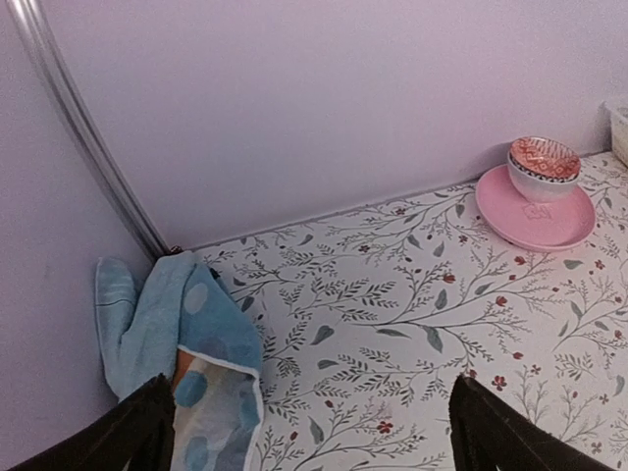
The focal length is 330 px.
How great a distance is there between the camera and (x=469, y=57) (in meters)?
0.398

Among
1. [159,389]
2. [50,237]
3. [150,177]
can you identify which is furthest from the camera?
[150,177]

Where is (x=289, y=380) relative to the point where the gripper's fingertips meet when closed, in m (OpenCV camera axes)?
(-0.024, 0.115, 0.255)

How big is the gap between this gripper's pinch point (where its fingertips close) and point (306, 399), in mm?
267

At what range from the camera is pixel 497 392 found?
0.279 m

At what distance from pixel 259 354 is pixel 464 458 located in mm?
281

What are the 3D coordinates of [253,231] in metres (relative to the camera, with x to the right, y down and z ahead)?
(-0.098, 0.001, 0.566)

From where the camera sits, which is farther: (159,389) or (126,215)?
(126,215)

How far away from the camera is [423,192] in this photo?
21.14 inches

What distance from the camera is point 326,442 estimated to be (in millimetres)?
288

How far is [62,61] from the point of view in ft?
1.068

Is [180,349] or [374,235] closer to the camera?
[180,349]

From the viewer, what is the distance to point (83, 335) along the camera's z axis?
34.3 centimetres

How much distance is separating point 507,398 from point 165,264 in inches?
19.36

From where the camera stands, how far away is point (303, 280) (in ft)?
1.487

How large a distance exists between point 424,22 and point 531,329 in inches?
15.88

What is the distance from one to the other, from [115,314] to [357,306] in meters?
0.324

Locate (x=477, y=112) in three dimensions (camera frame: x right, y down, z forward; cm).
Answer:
(26.0, -18.5, 45.7)

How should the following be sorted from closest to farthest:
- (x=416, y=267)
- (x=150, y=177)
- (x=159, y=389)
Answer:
(x=159, y=389), (x=416, y=267), (x=150, y=177)

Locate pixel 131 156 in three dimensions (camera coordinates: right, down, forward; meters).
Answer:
(-0.269, -0.112, 0.446)

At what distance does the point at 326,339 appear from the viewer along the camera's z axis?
0.378 metres

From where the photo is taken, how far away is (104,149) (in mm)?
428

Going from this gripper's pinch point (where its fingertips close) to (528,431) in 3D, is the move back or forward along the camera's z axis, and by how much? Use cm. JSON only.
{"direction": "back", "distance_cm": 3.6}

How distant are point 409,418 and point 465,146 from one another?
417 mm

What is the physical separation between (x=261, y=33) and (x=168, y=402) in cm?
40.2

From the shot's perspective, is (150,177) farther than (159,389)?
Yes

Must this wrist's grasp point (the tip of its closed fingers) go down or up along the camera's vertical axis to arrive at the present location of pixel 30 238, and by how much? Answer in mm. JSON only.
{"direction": "up", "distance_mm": 43}
